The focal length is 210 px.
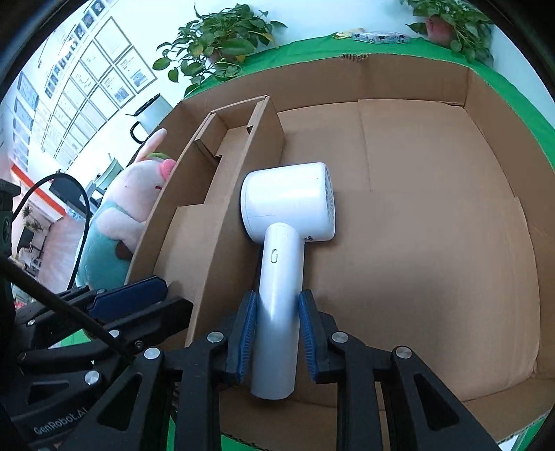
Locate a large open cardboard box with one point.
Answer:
(486, 115)

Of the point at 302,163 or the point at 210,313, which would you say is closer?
the point at 210,313

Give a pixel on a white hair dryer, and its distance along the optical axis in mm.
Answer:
[288,208], 126 mm

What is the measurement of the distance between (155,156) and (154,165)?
0.027m

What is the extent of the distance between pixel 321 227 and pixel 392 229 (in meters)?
0.054

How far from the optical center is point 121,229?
14.4cm

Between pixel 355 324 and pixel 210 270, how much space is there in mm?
91

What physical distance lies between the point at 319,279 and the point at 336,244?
27 mm

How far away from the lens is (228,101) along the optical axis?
250 millimetres

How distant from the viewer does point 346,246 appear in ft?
0.459

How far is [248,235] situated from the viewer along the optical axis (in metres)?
0.149

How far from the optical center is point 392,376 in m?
0.061

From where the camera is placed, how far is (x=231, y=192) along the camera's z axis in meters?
0.135

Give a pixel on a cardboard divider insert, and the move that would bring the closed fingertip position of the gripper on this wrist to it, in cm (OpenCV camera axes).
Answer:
(208,208), offset (-5.8, -6.3, 3.8)

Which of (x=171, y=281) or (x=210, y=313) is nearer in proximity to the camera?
(x=210, y=313)

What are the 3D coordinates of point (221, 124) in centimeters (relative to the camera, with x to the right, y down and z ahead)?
(-6.9, -14.2, 22.6)

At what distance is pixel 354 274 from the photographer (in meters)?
0.129

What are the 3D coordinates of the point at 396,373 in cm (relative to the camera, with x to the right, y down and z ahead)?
(4.4, 4.9, 5.9)

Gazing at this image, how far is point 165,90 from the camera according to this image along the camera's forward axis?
0.957m

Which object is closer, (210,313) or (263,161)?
(210,313)
